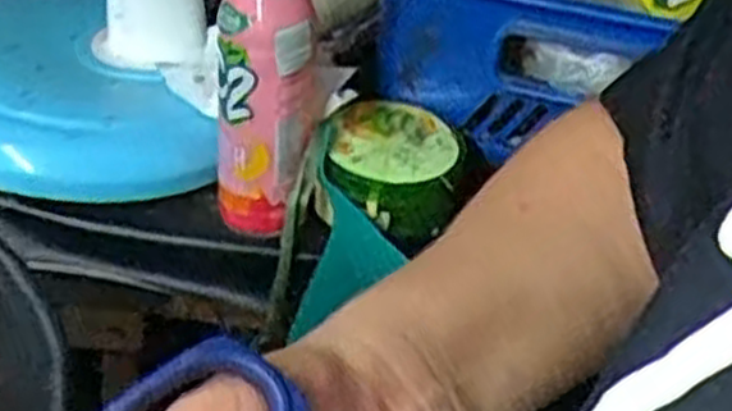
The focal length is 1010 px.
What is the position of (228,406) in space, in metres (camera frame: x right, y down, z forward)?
(-0.034, 0.050, 0.251)

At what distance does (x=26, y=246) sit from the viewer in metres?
0.675

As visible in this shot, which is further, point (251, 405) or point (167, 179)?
point (167, 179)

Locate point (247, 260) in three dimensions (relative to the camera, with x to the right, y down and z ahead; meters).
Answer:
(-0.081, 0.038, 0.687)

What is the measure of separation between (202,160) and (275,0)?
0.149 m

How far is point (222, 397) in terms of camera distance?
252 millimetres

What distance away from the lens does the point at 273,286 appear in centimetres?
68.0

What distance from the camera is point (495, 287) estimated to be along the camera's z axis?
0.328 m

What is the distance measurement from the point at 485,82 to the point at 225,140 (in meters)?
0.186

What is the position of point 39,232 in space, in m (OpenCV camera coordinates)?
(-0.222, 0.018, 0.673)

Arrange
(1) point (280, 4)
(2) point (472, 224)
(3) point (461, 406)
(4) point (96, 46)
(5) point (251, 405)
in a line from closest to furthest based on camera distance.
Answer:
(5) point (251, 405)
(3) point (461, 406)
(2) point (472, 224)
(1) point (280, 4)
(4) point (96, 46)

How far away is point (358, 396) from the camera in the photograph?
0.279 meters

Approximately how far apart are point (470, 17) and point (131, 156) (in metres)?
0.246

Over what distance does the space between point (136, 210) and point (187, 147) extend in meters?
0.057

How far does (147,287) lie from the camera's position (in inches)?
27.00

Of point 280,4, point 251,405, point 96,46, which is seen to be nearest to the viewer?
point 251,405

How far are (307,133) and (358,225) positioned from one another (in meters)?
0.070

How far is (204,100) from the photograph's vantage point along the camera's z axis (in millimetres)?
700

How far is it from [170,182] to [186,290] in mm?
75

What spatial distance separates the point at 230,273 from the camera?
68.9 cm

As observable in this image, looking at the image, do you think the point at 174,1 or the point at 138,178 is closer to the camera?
the point at 138,178

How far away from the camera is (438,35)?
692 mm

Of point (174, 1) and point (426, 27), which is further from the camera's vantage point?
point (174, 1)
